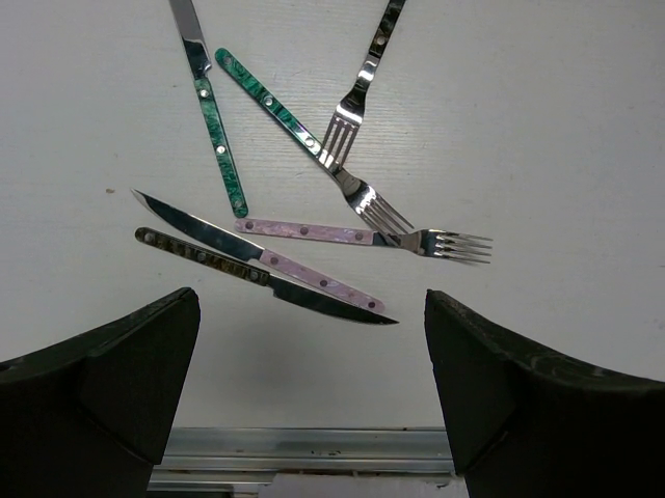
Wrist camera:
depth reading for pixel (82, 389): 3 inches
direct distance pixel (552, 218)–pixel (436, 70): 7 inches
camera depth of pixel (478, 34): 13 inches
Distance (pixel (350, 256), pixel (478, 34)): 9 inches
measured depth of pixel (293, 421): 14 inches
true distance pixel (293, 421) to pixel (82, 389): 12 inches
pixel (350, 256) depth (from camera): 14 inches
pixel (337, 308) observed depth: 14 inches
